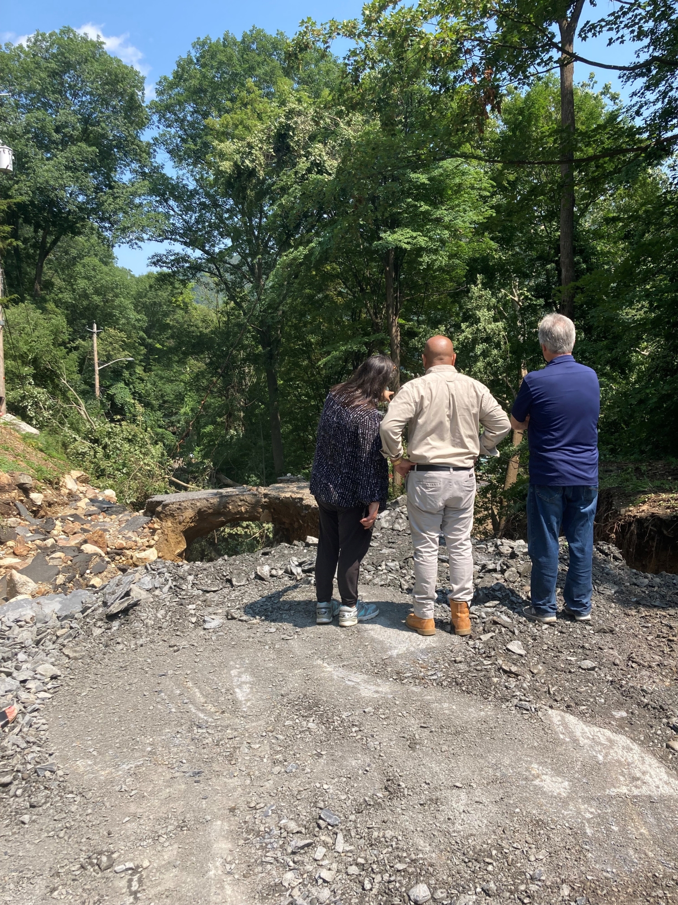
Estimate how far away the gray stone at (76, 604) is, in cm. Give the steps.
Edges: (57, 616), (93, 593)
Physical size ~ 38.3 cm
Size in pixels = sqrt((93 - 57)**2 + (616 - 593)**2) = 43 px
Focal length ~ 570 px
Depth = focal length * physical size / size in pixels = 570 * 38.3 / 43 = 507.7 cm
